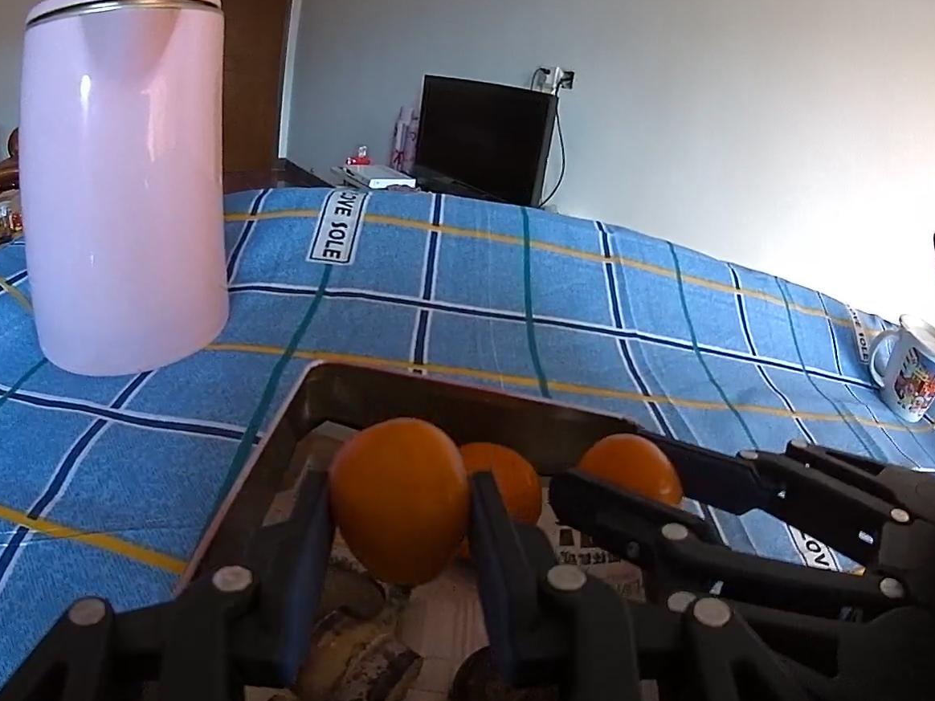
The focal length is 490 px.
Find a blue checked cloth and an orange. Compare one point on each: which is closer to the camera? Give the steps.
Blue checked cloth: at (45, 487), depth ≈ 17.1 cm
Orange: at (398, 480), depth ≈ 10.4 cm
Comparison: 10.4 < 17.1
Answer: orange
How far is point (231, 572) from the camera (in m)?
0.077
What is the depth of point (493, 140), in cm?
166.0
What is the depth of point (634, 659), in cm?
5.5
